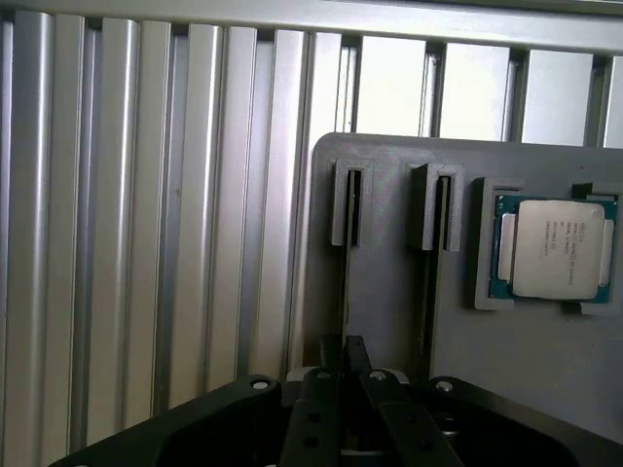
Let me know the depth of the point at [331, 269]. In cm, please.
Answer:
17.8 cm
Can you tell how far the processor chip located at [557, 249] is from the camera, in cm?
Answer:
16.2 cm
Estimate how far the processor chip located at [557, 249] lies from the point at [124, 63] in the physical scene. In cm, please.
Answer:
21.2 cm
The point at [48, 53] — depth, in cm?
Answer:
17.8 cm
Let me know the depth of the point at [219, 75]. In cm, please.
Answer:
18.0 cm
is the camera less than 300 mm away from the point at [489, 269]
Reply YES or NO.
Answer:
YES
